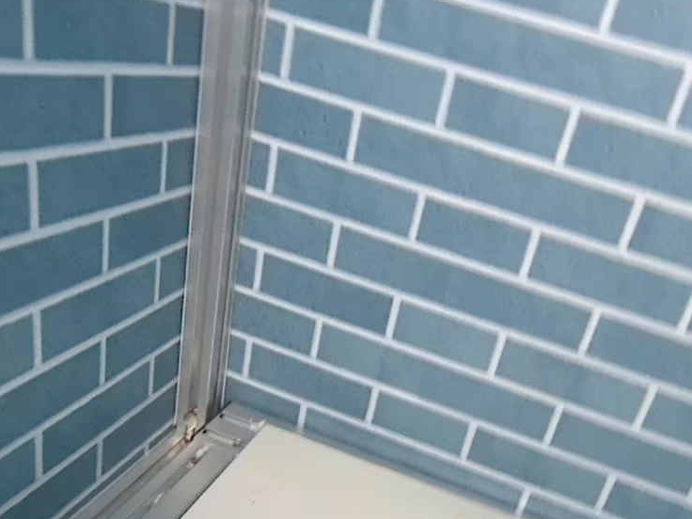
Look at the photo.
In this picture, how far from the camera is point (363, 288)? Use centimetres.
49.0 centimetres, roughly.
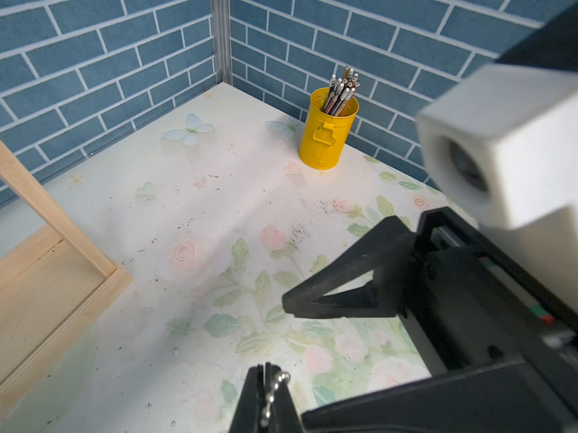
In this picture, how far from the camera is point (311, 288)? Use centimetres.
13.9 centimetres, roughly.
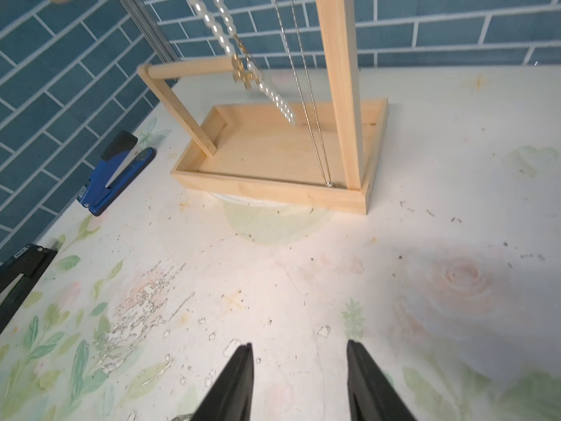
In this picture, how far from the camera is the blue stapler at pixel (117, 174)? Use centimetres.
48.6 centimetres, roughly.
